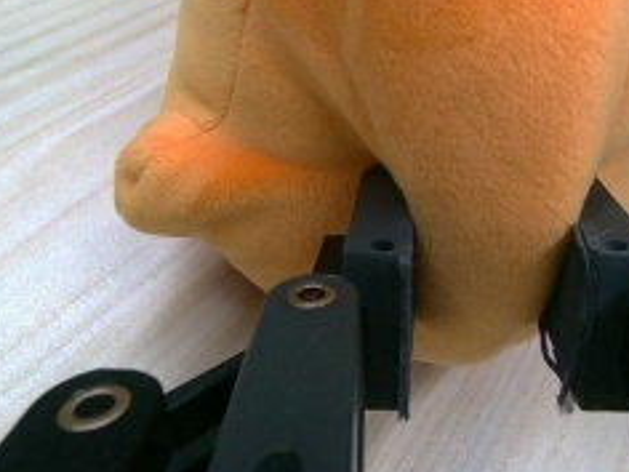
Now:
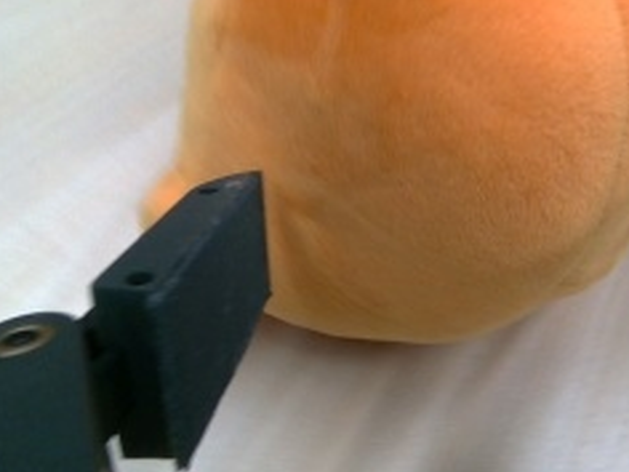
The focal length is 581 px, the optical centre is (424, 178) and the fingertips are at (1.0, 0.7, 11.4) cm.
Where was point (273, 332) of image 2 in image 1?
[228, 282]
